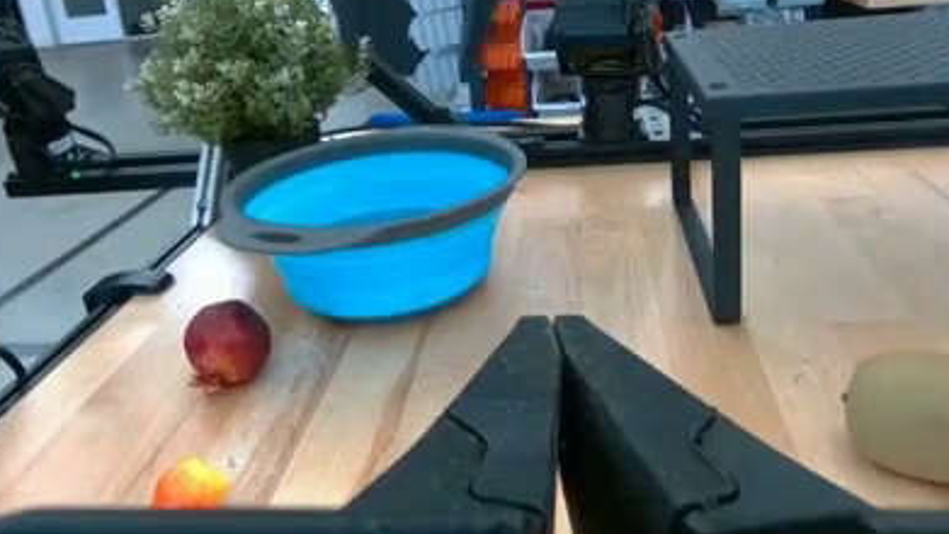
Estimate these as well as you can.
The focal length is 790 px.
### Would a person facing the camera need to reach to their left to get the fruit seen at (945, 423)? Answer in JSON.
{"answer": "yes"}

### Panning which way, right or left, would be a mistake if you want the fruit seen at (945, 423) centred in the shot? Answer in JSON.
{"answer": "left"}

